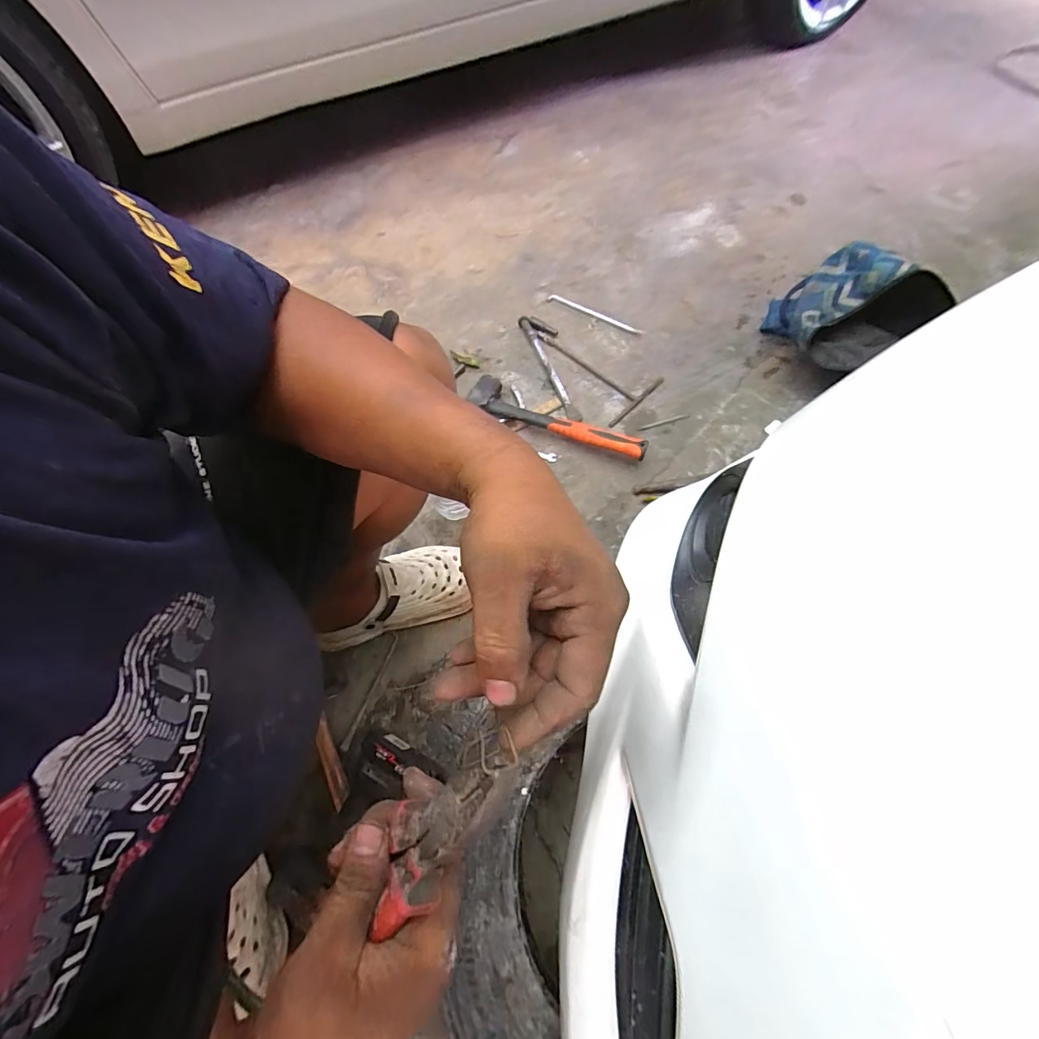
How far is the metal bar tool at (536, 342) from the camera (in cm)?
102.0
